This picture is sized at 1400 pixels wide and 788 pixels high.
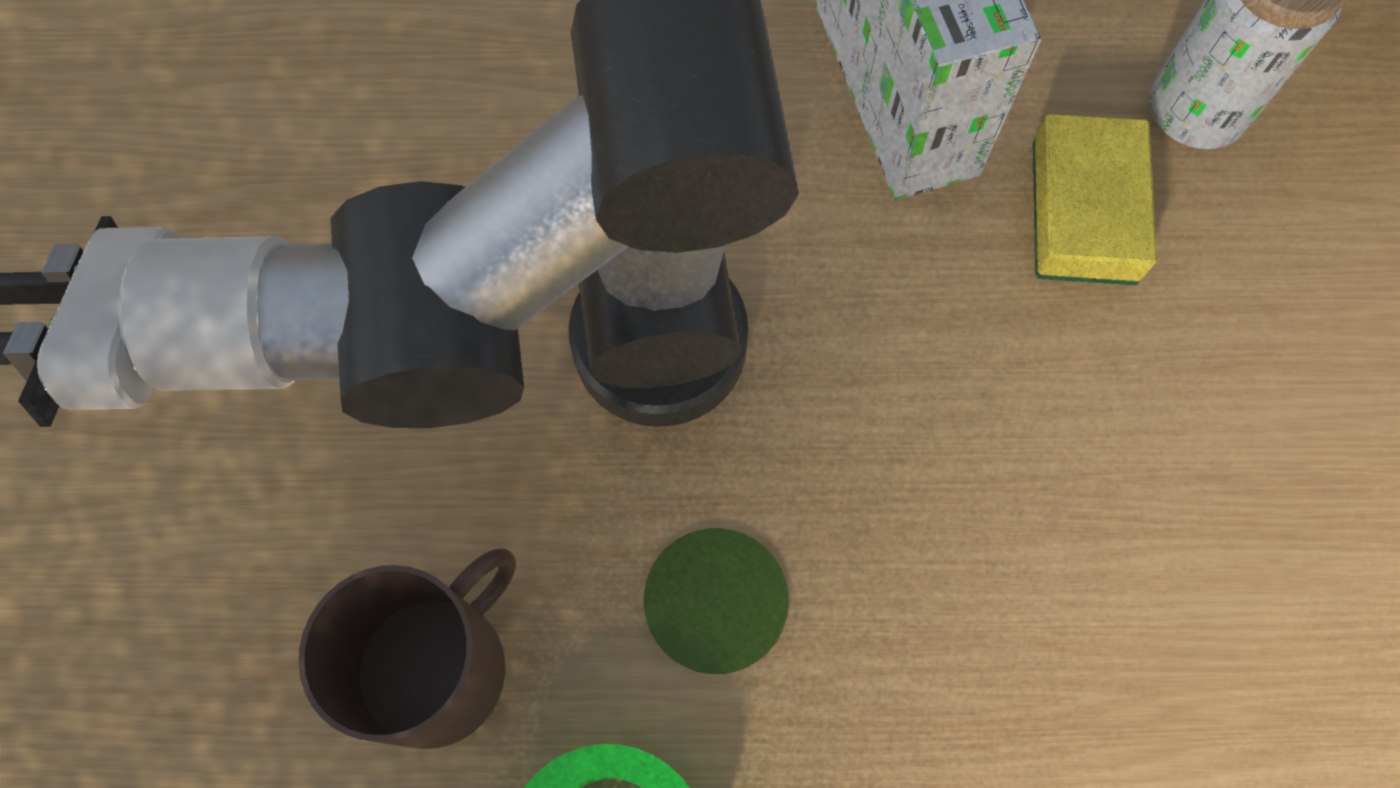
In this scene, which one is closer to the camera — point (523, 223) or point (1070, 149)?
point (523, 223)

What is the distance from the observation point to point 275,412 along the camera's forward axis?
2.508 feet

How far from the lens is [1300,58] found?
28.53 inches

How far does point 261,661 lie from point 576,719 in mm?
193

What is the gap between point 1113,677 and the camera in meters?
0.71

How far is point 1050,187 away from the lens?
2.543 feet

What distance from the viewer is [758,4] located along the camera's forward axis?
51.0 cm

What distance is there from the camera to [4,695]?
2.324 ft

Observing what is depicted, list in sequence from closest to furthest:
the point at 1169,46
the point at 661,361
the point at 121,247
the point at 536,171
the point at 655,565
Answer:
the point at 536,171 → the point at 121,247 → the point at 661,361 → the point at 655,565 → the point at 1169,46

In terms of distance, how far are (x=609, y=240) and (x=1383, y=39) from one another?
2.128ft

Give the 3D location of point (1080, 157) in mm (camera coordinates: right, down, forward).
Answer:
(249, -155, 782)

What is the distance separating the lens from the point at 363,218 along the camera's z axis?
556 mm

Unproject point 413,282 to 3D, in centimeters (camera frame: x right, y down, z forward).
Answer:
(-13.0, -5.1, 54.1)

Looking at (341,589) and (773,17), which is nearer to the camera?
(341,589)

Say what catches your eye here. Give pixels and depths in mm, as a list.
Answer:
- sponge [1093, 200]: 772 mm
- coaster [716, 601]: 722 mm

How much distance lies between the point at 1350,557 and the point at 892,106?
0.40m

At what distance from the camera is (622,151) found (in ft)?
1.55

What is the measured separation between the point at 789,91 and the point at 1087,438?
12.34 inches
